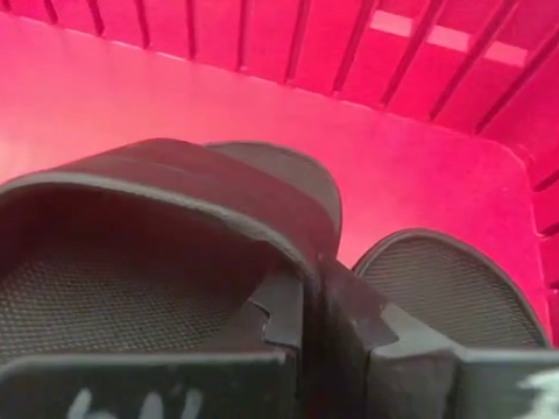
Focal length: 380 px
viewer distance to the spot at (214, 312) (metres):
0.13
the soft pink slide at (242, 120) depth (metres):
not visible
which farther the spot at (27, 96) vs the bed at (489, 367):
not in the image
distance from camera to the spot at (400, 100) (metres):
0.25
